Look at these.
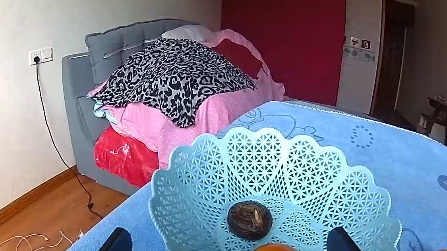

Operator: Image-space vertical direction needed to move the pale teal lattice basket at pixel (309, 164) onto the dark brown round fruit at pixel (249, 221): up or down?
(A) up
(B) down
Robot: B
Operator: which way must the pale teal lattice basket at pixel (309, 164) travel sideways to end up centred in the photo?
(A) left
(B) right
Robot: A
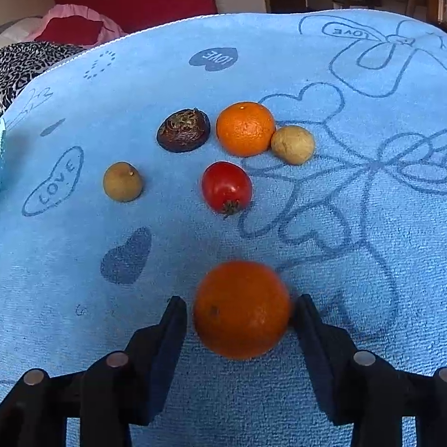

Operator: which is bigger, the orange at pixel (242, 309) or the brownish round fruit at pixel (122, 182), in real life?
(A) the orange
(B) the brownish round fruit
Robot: A
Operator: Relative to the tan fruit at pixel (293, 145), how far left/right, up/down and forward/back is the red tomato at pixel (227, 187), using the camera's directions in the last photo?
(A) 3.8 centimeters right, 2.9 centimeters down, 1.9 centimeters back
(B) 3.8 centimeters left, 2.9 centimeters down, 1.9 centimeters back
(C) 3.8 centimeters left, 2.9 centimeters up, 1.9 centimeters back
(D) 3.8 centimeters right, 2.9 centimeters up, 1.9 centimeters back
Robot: B
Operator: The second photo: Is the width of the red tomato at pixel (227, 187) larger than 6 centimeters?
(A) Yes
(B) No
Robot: B
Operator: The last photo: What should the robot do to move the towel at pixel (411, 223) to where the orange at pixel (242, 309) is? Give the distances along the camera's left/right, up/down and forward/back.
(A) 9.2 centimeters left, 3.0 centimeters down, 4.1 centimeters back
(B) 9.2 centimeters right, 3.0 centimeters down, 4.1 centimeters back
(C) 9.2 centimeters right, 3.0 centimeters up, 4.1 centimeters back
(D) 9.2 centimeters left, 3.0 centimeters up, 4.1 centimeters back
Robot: A
